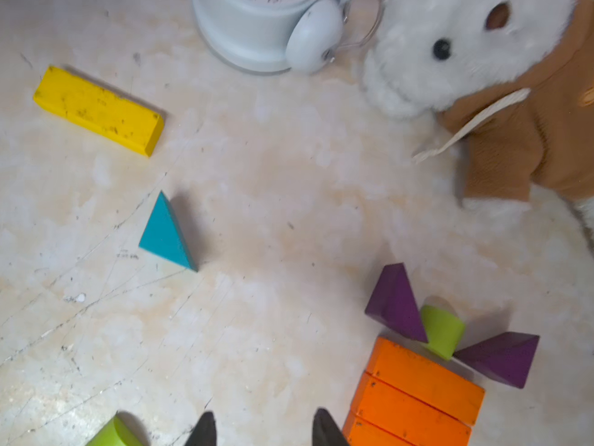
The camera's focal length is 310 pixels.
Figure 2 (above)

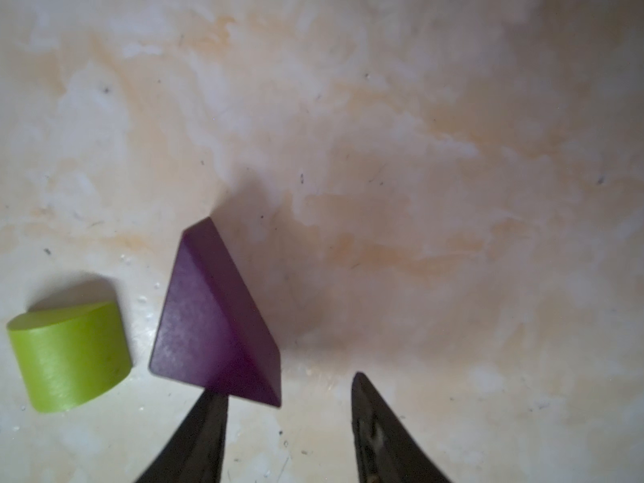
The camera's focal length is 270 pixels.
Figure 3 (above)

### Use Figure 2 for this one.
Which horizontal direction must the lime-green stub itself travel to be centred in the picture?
left

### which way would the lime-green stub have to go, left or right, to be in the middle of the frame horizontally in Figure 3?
right

